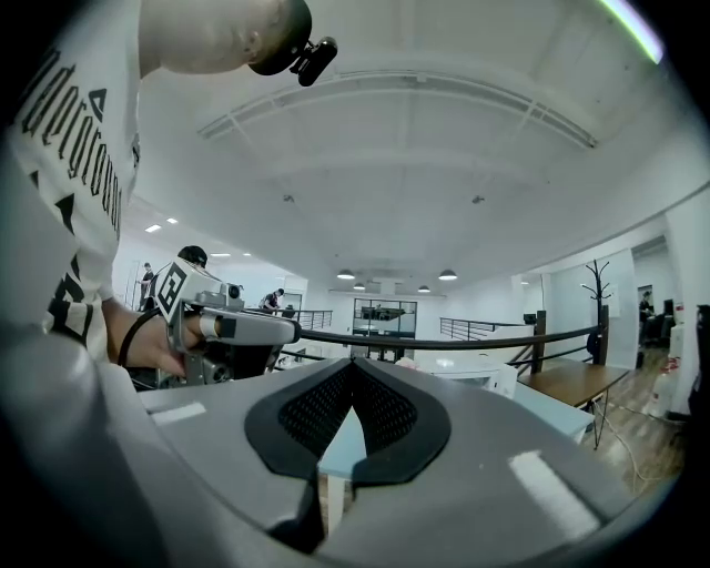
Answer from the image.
Seen from the camera, the spot at x=407, y=185 lies at a depth of 2.96m.
Seen from the camera, the spot at x=344, y=203 lies at a depth of 3.65m.
Seen from the camera, the spot at x=250, y=148 lies at a depth of 2.04m.
Seen from the camera, the spot at x=348, y=146 lies at a depth of 2.23m.
